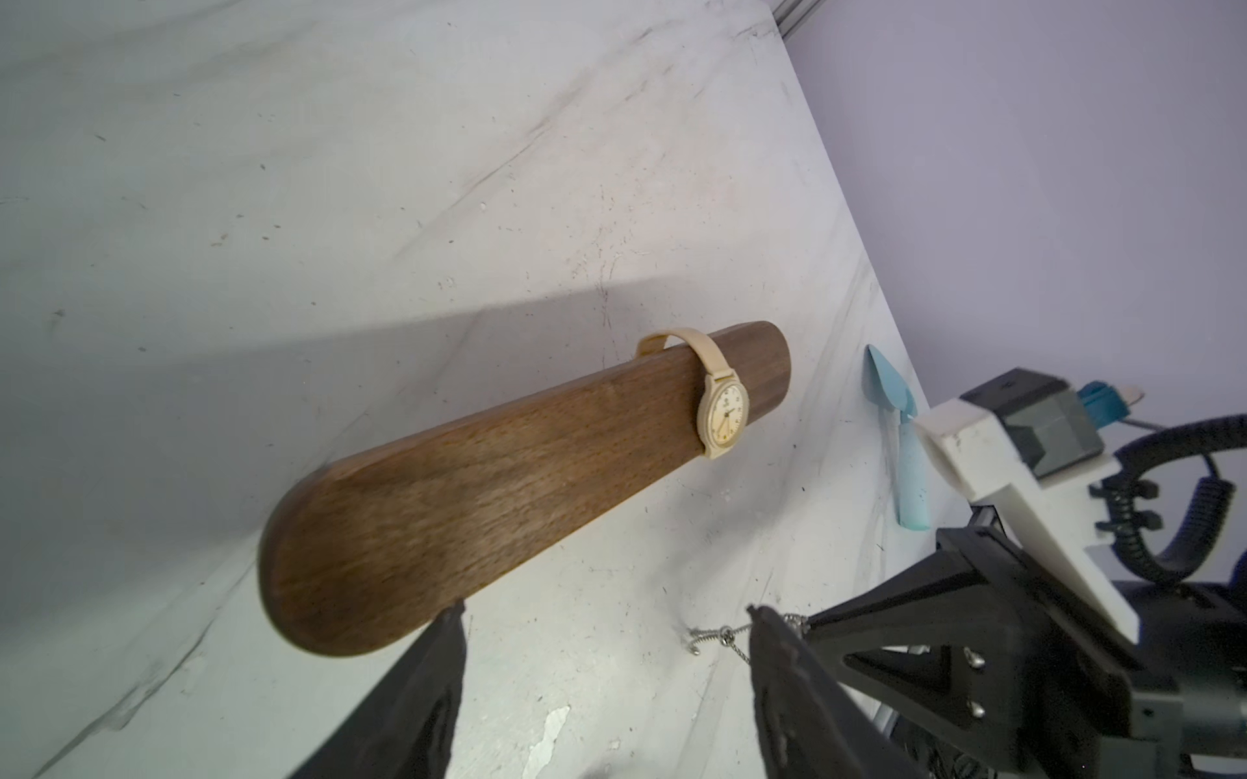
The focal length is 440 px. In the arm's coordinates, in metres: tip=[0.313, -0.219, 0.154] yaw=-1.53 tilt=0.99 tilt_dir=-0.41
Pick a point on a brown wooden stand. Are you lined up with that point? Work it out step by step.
Brown wooden stand: pixel (413, 520)
Where the gripper would land if lowered straight down: (448, 600)
Offset right in the image ≈ -0.035 m
Offset up in the image ≈ 0.024 m
Image right, in the arm's axes = (cos(yaw), sin(yaw)) = (cos(-1.53), sin(-1.53)) = (0.041, -0.999)
Image up, in the arm's axes = (-sin(yaw), cos(yaw)) = (0.999, 0.041)
Move = offset right * image right + offset up * image up = -0.035 * (0.041, -0.999) + 0.024 * (0.999, 0.041) = (0.023, 0.036) m
New position = tip + move = (0.313, -0.219) + (0.023, 0.036) = (0.336, -0.183) m
Length of the move = sqrt(0.023^2 + 0.036^2) = 0.043 m
Lined up (within 0.02 m)? 0.043 >= 0.02, so no
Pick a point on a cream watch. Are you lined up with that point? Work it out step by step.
Cream watch: pixel (725, 401)
Where the gripper would land if lowered straight down: (448, 600)
Offset right in the image ≈ 0.090 m
Offset up in the image ≈ 0.080 m
Image right, in the arm's axes = (cos(yaw), sin(yaw)) = (cos(-1.53), sin(-1.53)) = (0.041, -0.999)
Image up, in the arm's axes = (-sin(yaw), cos(yaw)) = (0.999, 0.041)
Move = offset right * image right + offset up * image up = 0.090 * (0.041, -0.999) + 0.080 * (0.999, 0.041) = (0.084, -0.087) m
New position = tip + move = (0.313, -0.219) + (0.084, -0.087) = (0.397, -0.306) m
Length of the move = sqrt(0.084^2 + (-0.087)^2) = 0.121 m
Lined up (within 0.02 m)? 0.121 >= 0.02, so no
